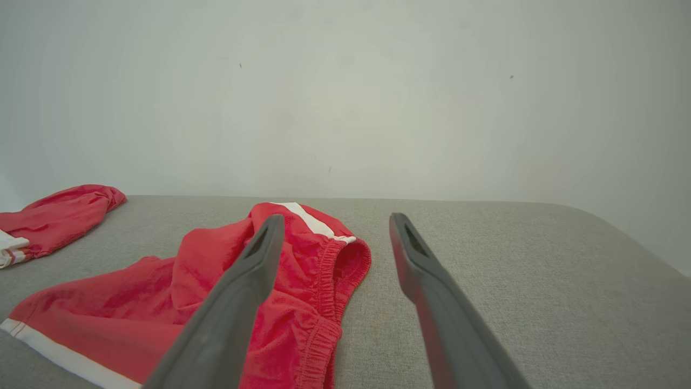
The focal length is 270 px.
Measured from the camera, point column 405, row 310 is 10 inches away.
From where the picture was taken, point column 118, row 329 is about 8 inches away.
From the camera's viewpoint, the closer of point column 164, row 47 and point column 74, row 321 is point column 74, row 321.
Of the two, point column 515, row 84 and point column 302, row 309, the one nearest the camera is point column 302, row 309.
